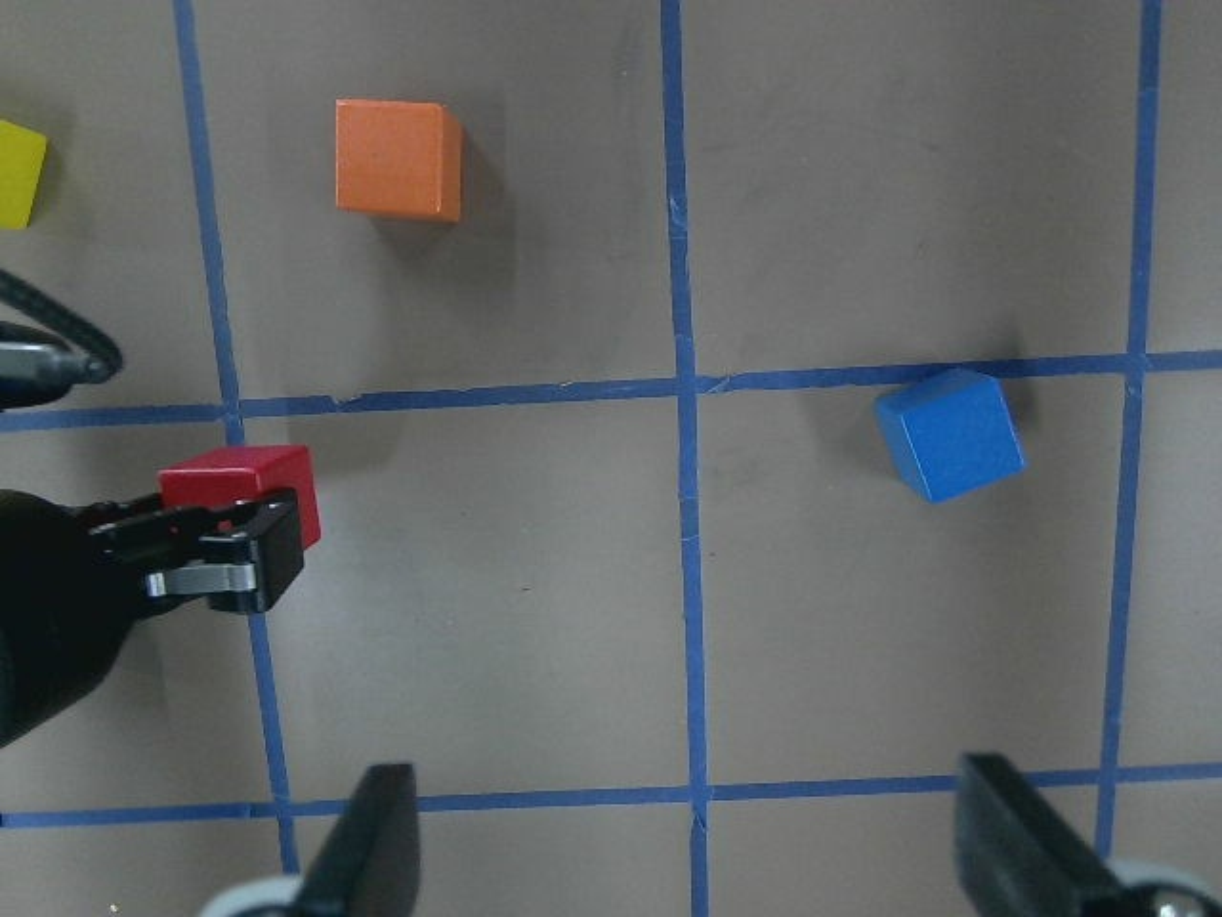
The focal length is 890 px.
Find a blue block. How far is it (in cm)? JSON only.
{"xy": [948, 428], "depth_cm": 42.2}
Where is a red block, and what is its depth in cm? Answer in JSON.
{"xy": [239, 472], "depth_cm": 36.4}
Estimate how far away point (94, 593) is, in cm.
29.5
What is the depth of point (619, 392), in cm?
47.3
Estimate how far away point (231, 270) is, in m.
0.464
